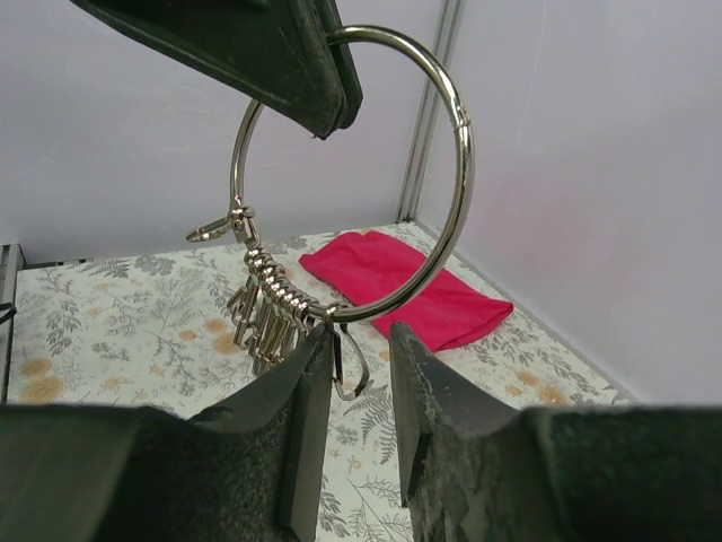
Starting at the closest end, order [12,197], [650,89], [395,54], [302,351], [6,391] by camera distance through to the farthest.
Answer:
[302,351]
[6,391]
[650,89]
[12,197]
[395,54]

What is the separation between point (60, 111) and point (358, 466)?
24.29 inches

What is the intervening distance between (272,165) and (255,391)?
2.521 ft

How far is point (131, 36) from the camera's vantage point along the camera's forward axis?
129 millimetres

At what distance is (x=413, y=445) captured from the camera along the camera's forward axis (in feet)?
0.263

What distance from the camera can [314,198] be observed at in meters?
0.891

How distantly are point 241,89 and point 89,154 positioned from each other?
0.657 metres

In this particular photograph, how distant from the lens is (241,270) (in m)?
0.713

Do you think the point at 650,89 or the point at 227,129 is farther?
the point at 227,129

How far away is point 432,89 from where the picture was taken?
862 millimetres

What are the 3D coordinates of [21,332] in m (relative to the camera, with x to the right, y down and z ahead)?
(-0.416, 0.068, 0.530)

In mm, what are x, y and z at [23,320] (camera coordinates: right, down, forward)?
(-429, 55, 548)

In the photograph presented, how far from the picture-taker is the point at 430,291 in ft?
2.373

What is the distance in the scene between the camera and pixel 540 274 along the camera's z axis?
2.427 ft

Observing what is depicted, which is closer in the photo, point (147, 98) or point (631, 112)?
point (631, 112)

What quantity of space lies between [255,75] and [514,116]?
0.696 metres

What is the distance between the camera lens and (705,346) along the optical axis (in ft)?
1.784

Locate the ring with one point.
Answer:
(461, 148)
